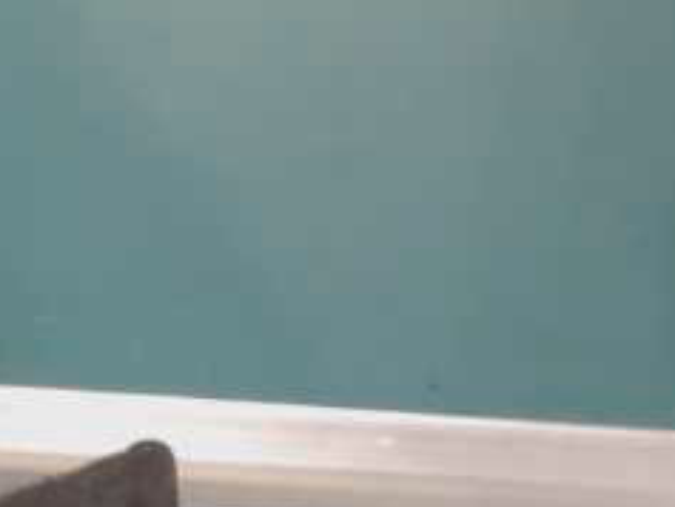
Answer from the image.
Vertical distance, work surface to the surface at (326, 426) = 1.0 inches
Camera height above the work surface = 11.2 inches
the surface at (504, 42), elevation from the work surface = 0.0 inches
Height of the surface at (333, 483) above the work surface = 0.9 inches
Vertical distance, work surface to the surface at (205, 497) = 0.7 inches
